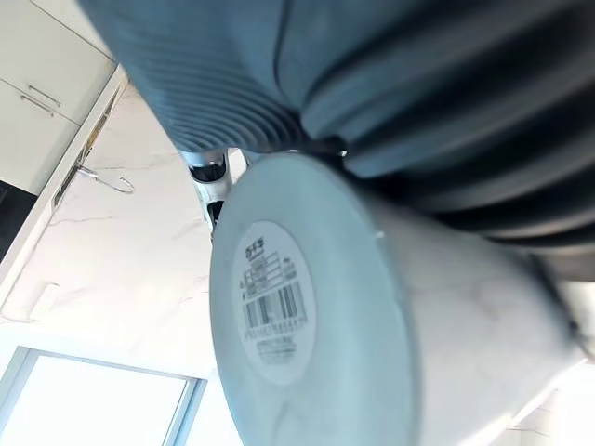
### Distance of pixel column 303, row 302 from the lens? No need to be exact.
3 in

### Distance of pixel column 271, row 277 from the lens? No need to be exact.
3 in

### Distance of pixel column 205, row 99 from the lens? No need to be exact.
3 in

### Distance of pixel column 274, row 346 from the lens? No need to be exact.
3 in

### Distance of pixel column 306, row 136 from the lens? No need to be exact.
3 in

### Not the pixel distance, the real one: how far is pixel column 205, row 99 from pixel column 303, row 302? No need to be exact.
2 in

